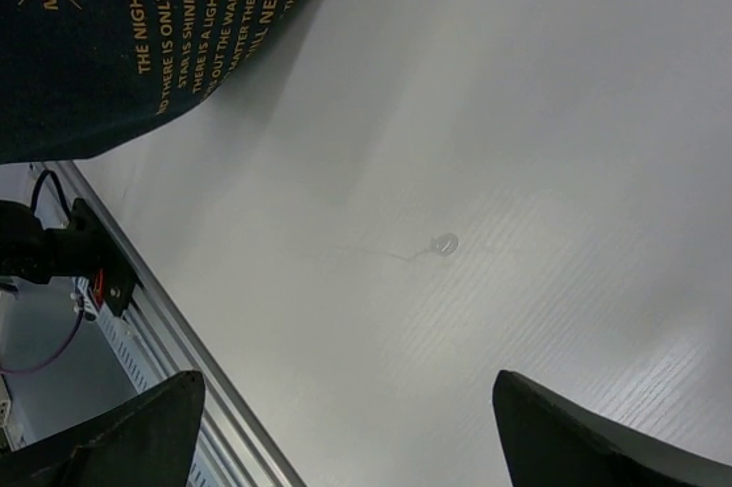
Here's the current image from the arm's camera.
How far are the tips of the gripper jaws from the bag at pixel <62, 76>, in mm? 314
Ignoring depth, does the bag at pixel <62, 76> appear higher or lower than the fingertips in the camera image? higher
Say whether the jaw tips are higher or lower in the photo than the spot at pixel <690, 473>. higher
